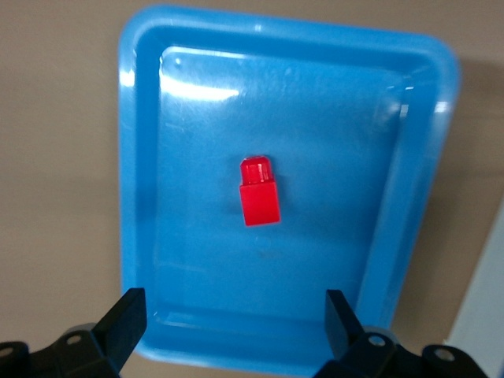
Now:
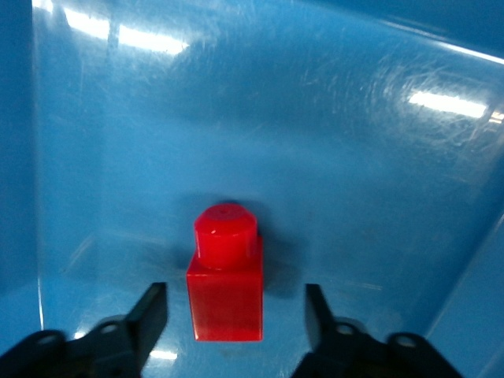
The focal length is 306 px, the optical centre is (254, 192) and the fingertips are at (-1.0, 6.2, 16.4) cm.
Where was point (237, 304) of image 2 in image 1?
[265, 200]
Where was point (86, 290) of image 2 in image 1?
[181, 221]
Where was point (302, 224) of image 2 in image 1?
[294, 164]
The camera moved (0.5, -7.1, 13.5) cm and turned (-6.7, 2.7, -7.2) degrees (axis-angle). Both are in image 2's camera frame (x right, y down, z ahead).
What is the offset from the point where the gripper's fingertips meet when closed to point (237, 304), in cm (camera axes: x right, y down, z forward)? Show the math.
In image 1: (265, 200)
Lens distortion: small
With the camera's turn undone = (265, 200) rotated by (6.7, -2.7, 7.2) degrees = (252, 165)
Disparity in y = 165 − 304 = -139 px
Pixels from centre = 165 − 192 = -27 px
Depth = (focal length × move down − pixels from centre × move ahead) ÷ disparity = (306 × (-7.1) − (-27) × 13.5) ÷ (-139) = (-2172.6 − (-364.5)) ÷ (-139) = -1808.1 ÷ (-139) = 13.0 cm
Right of the camera = (x − centre x) × depth ÷ focal length = (237 − 254) × 13.0 ÷ 306 = -0.7 cm
Down from the camera = (y − centre y) × depth ÷ focal length = (304 − 192) × 13.0 ÷ 306 = 4.8 cm
From the fingertips = (right, down, depth) − fingertips = (-0.7, 4.8, 13.0) − (-1.0, 6.2, 16.4) = (0.3, -1.4, -3.4) cm
Would the fingertips close on that exact spot? maybe
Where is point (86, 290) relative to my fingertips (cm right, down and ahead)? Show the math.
In image 1: (181, 221)
Lens distortion: small
With the camera's turn undone = (181, 221) rotated by (6.7, -2.7, 7.2) degrees = (165, 175)
Disparity in y = 175 − 290 = -115 px
Pixels from centre = 175 − 192 = -17 px
Depth = (focal length × move down − pixels from centre × move ahead) ÷ disparity = (306 × (-7.1) − (-17) × 13.5) ÷ (-115) = (-2172.6 − (-229.5)) ÷ (-115) = -1943.1 ÷ (-115) = 16.9 cm
Right of the camera = (x − centre x) × depth ÷ focal length = (86 − 254) × 16.9 ÷ 306 = -9.3 cm
Down from the camera = (y − centre y) × depth ÷ focal length = (290 − 192) × 16.9 ÷ 306 = 5.4 cm
From the fingertips = (right, down, depth) − fingertips = (-9.3, 5.4, 16.9) − (-1.0, 6.2, 16.4) = (-8.3, -0.8, 0.5) cm
Would the fingertips close on that exact spot? no
